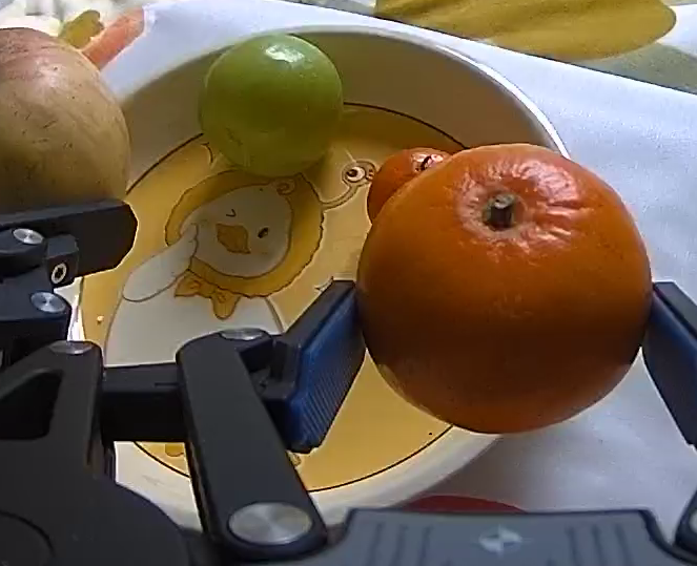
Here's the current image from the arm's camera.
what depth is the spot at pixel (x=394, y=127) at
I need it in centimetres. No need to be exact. 30
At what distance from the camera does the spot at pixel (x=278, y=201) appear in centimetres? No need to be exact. 29
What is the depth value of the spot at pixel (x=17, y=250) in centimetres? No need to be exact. 15
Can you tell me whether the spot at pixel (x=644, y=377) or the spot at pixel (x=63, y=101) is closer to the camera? spot at pixel (x=63, y=101)
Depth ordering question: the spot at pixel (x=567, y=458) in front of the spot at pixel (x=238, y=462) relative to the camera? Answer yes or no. No
